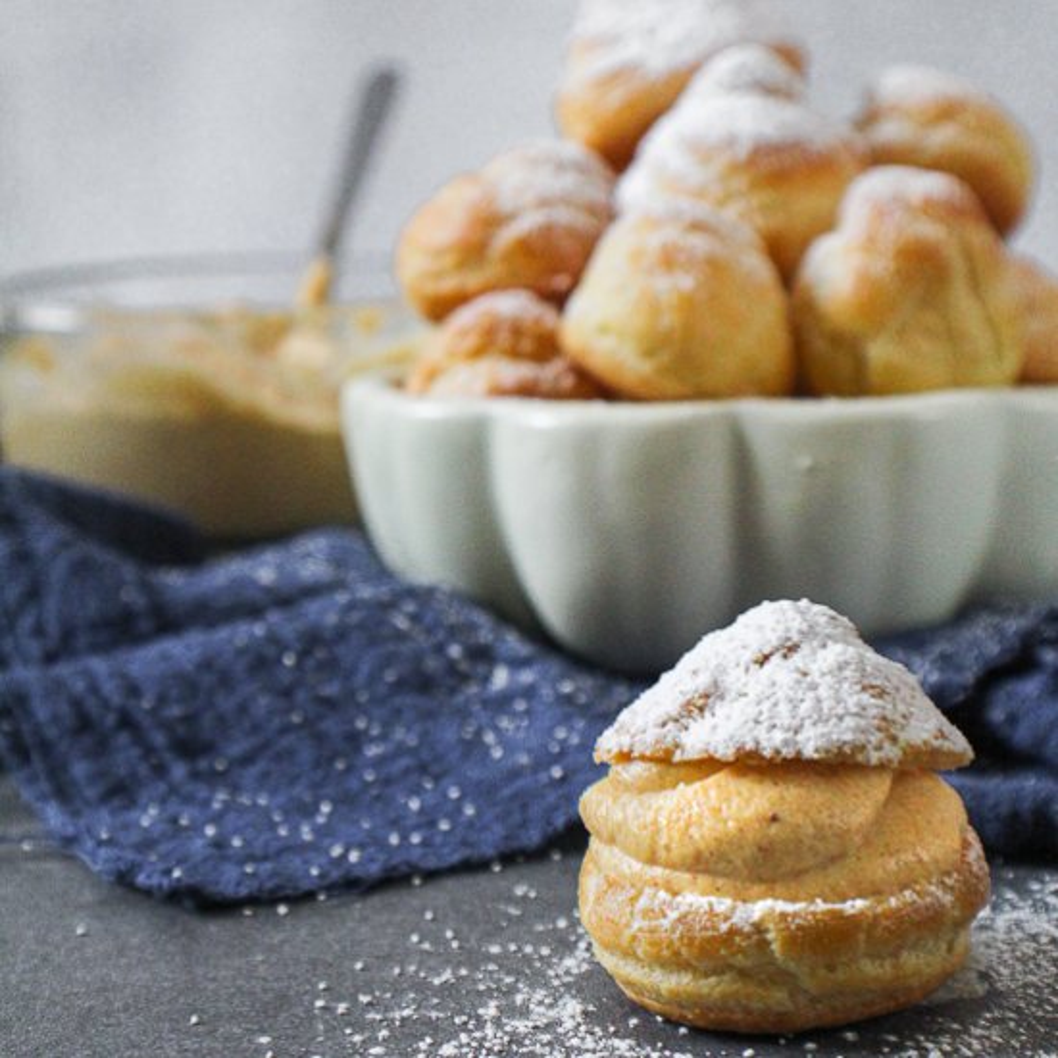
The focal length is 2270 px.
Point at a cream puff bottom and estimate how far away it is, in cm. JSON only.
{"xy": [793, 916], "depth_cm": 32.1}
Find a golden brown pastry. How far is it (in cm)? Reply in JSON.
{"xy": [781, 833], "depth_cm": 32.2}
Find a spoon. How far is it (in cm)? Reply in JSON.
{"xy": [349, 183], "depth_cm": 74.3}
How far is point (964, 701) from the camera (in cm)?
42.3
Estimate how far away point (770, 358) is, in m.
0.46
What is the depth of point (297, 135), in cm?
97.4
